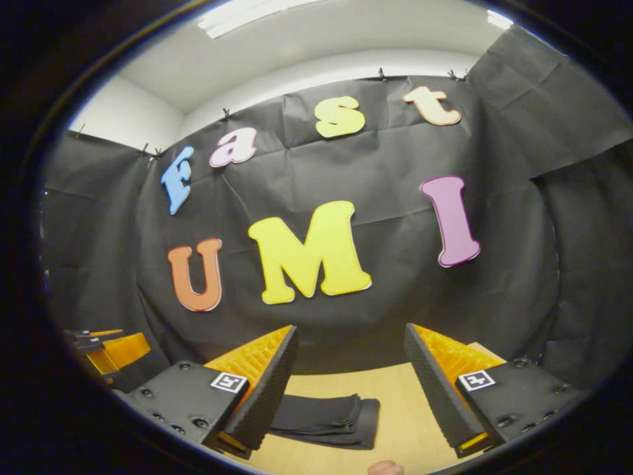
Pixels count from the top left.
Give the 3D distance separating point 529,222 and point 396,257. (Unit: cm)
roughly 55.0 centimeters
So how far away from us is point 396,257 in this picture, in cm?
roughly 56.8 centimeters
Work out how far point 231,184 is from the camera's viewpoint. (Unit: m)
roughly 0.756 meters
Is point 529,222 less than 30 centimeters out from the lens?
nope
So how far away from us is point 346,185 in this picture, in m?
roughly 0.659 meters
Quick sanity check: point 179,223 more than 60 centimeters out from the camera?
yep
